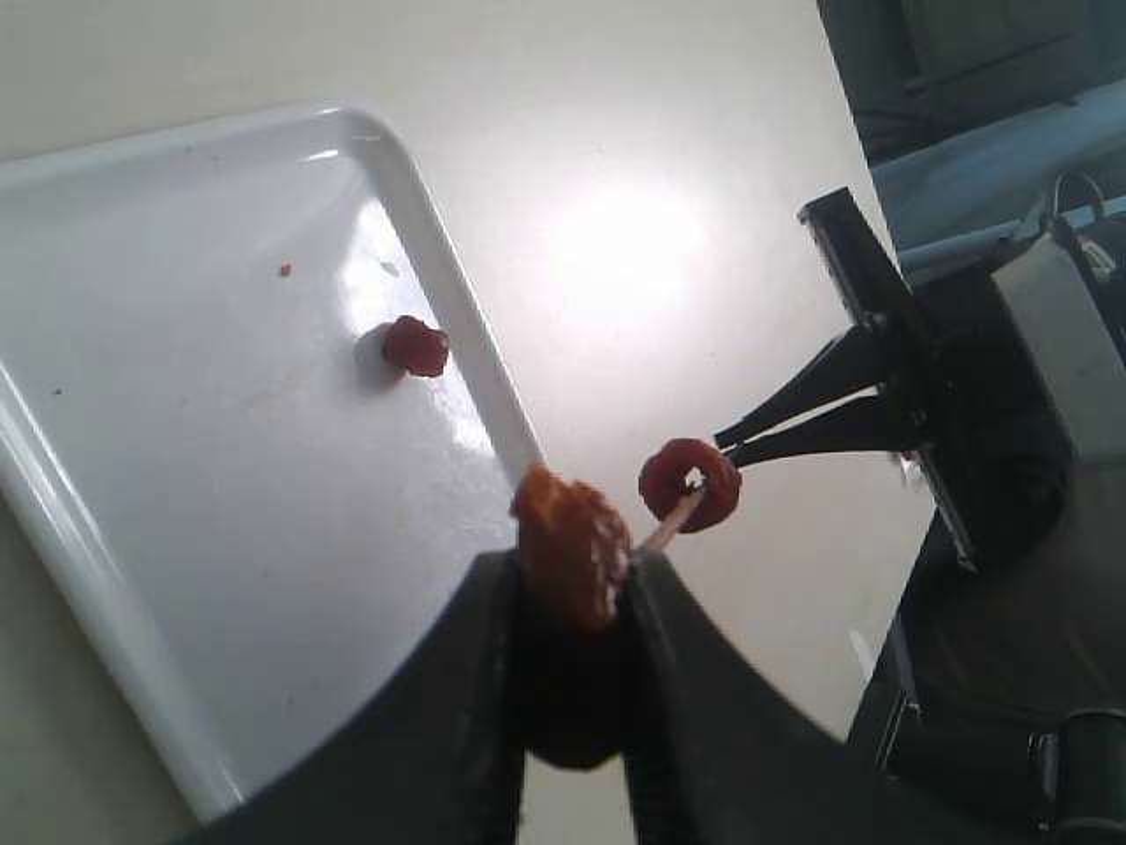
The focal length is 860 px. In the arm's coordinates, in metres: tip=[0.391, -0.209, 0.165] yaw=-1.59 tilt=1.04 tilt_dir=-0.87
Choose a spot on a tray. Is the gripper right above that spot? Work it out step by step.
Tray: at (106, 580)
Spot straight below the gripper: (15, 609)
Offset right in the picture ≈ 0.021 m
Offset up in the picture ≈ 0.007 m
Picture right, in the arm's axes = (cos(yaw), sin(yaw)) = (cos(-1.59), sin(-1.59)) = (-0.019, -1.000)
Picture up, in the arm's axes = (-sin(yaw), cos(yaw)) = (1.000, -0.019)
Move = offset right × picture right + offset up × picture up = 0.021 × (-0.019, -1.000) + 0.007 × (1.000, -0.019) = (0.007, -0.021) m
New position = tip + move = (0.391, -0.209) + (0.007, -0.021) = (0.398, -0.230) m
Distance to move = √(0.007² + (-0.021)²) = 0.022 m
Lined up (within 0.02 m)? 0.022 ≥ 0.02, so no
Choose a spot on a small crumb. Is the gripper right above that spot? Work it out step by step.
Small crumb: at (284, 268)
Spot straight below the gripper: (15, 609)
Offset right in the picture ≈ 0.071 m
Offset up in the picture ≈ 0.117 m
Picture right, in the arm's axes = (cos(yaw), sin(yaw)) = (cos(-1.59), sin(-1.59)) = (-0.019, -1.000)
Picture up, in the arm's axes = (-sin(yaw), cos(yaw)) = (1.000, -0.019)
Move = offset right × picture right + offset up × picture up = 0.071 × (-0.019, -1.000) + 0.117 × (1.000, -0.019) = (0.116, -0.073) m
New position = tip + move = (0.391, -0.209) + (0.116, -0.073) = (0.507, -0.282) m
Distance to move = √(0.116² + (-0.073)²) = 0.137 m
Lined up (within 0.02 m)? 0.137 ≥ 0.02, so no
